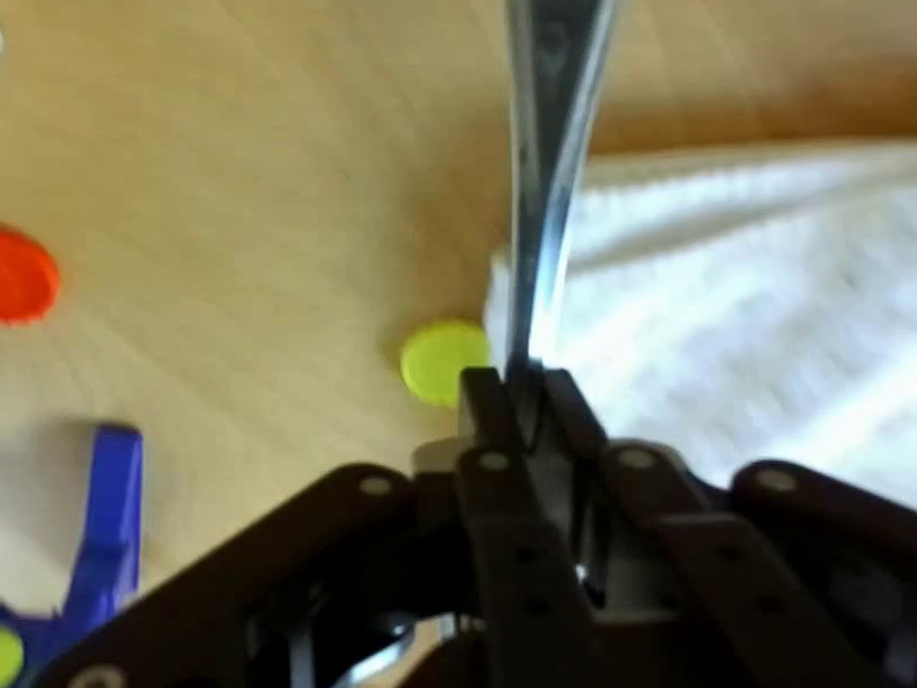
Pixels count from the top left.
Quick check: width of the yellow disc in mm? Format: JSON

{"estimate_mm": 27}

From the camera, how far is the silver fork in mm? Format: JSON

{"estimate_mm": 123}

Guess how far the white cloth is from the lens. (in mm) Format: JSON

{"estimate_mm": 222}

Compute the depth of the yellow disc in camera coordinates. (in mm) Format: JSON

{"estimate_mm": 254}

